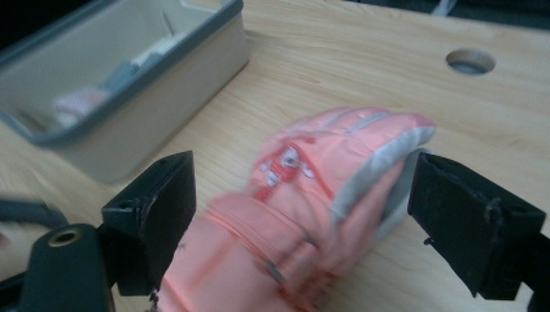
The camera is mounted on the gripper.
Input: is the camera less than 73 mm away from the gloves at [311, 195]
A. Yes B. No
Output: B.
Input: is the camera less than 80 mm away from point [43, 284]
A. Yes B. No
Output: A.
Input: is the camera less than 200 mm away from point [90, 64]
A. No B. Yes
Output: A.
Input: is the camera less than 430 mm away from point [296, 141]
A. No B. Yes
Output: B.
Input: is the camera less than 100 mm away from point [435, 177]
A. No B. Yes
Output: B.
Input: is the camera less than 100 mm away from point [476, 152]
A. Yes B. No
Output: B.
